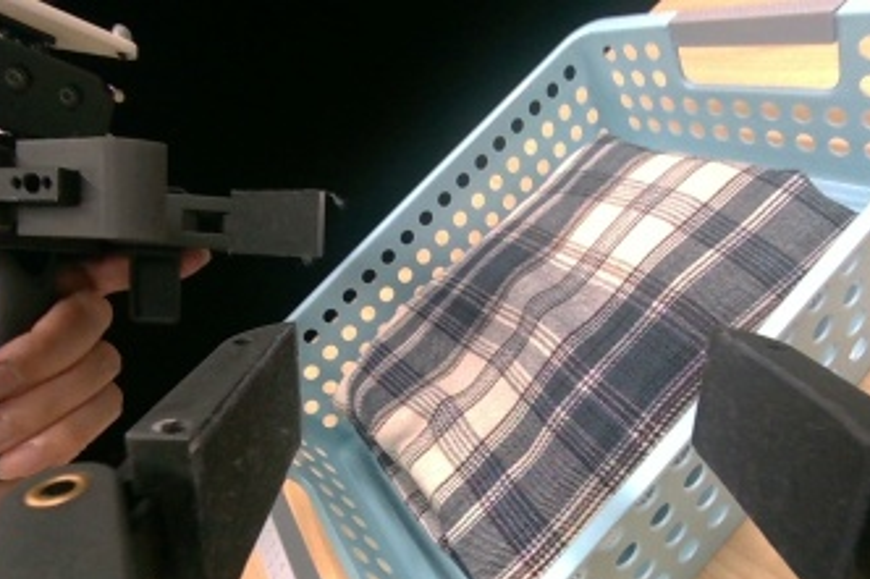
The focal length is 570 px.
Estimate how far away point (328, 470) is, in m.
0.304
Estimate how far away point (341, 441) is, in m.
0.330
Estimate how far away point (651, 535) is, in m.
0.167
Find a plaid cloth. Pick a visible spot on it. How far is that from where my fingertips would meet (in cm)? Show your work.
Where the fingertips would meet: pixel (487, 347), depth ≈ 11.2 cm
Plaid cloth: pixel (517, 386), depth ≈ 22.7 cm
Ahead = object depth − fingertip depth = 22.7 − 11.2 = 11.5 cm
Right of the fingertips ≈ 2.1 cm
Down from the fingertips ≈ 2.2 cm
Distance = √(ahead² + right² + down²) = √(11.5² + 2.1² + 2.2²) = 11.9 cm
